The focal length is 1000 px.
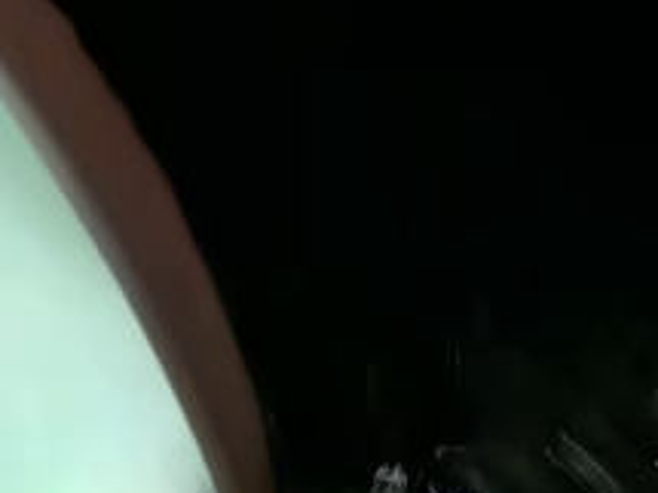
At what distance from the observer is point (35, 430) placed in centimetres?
11.5

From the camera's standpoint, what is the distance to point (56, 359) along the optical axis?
11.0 centimetres

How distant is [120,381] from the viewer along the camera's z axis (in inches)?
4.24

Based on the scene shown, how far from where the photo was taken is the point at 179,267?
93mm

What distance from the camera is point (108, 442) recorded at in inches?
4.40

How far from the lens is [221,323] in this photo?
0.094 meters

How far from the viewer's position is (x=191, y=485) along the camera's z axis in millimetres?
109
